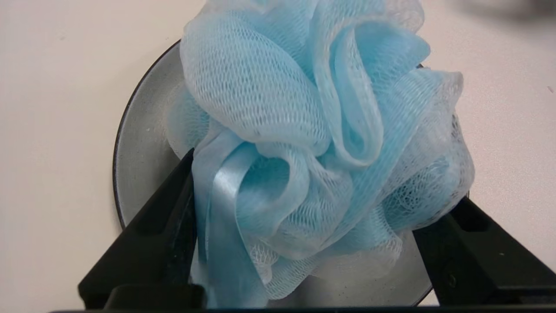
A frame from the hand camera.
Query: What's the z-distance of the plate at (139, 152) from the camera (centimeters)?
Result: 17.6 cm
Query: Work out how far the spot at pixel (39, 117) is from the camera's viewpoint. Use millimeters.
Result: 204 mm
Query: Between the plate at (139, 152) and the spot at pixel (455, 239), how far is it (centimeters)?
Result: 17.0 cm
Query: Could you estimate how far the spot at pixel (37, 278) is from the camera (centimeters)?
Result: 17.4 cm
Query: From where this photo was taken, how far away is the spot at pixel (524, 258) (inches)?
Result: 2.7 in
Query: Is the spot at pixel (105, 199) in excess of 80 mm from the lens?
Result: yes
